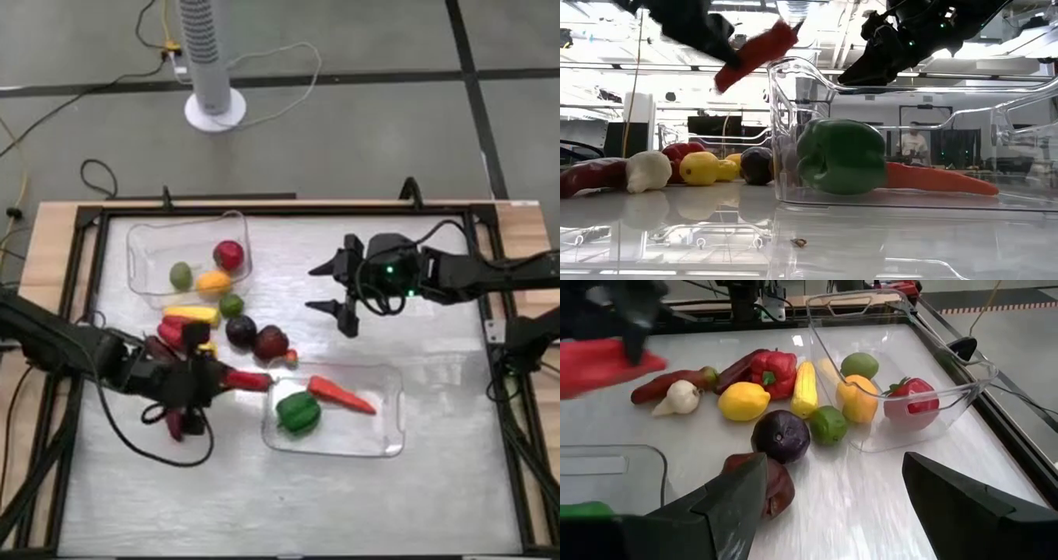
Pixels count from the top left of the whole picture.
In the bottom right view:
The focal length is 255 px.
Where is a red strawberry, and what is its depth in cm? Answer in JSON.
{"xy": [910, 398], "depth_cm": 25.5}
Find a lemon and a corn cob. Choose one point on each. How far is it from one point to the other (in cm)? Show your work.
Lemon: pixel (744, 401), depth: about 34.1 cm
Corn cob: pixel (805, 388), depth: about 36.4 cm
Difference in the image plane: about 8.4 cm
Depth difference = 36.4 - 34.1 = 2.3 cm
Distance = sqrt(difference in the image plane^2 + depth difference^2) = sqrt(8.4^2 + 2.3^2) = 8.7 cm
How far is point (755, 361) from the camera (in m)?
0.385
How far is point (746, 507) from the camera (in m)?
0.084
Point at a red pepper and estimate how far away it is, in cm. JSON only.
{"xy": [771, 368], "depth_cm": 38.0}
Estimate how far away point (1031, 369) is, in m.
2.045
